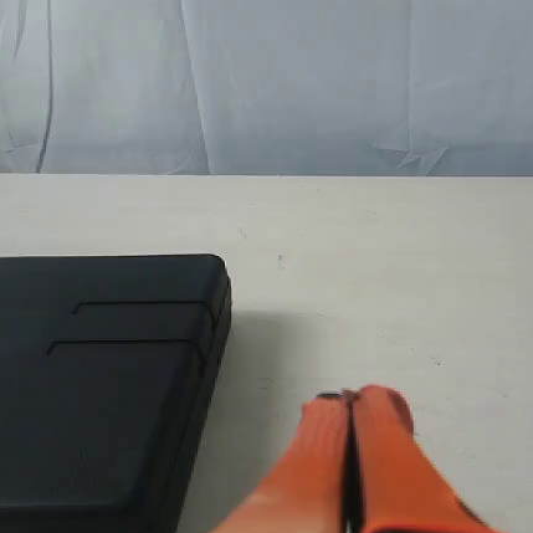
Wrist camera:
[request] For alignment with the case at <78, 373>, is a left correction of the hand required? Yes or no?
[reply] Yes.
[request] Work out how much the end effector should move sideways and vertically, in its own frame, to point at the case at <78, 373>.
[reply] 14.1 cm left, 9.0 cm down.
